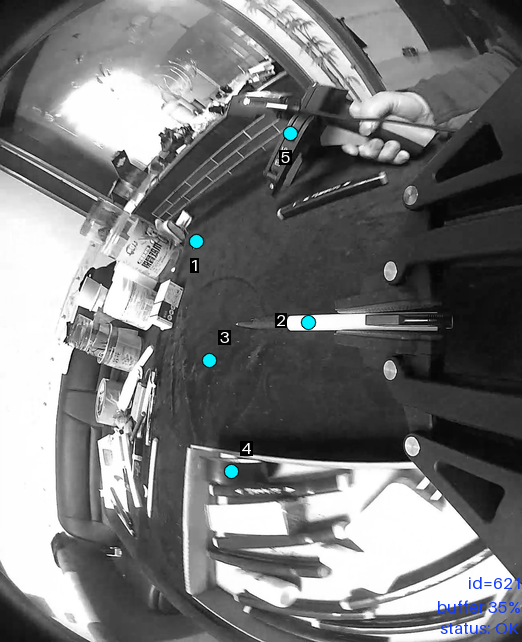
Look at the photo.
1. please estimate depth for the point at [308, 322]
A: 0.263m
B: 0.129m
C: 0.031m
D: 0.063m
B
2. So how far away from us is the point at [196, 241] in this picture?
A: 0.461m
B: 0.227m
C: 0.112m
A
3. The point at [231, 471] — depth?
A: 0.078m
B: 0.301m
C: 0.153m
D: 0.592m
C
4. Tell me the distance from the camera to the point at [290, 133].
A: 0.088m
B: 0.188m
B
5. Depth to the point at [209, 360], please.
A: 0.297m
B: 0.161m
A
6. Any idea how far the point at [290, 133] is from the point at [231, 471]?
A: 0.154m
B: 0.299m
B
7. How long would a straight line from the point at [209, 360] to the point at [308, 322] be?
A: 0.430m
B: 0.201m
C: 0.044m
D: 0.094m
B
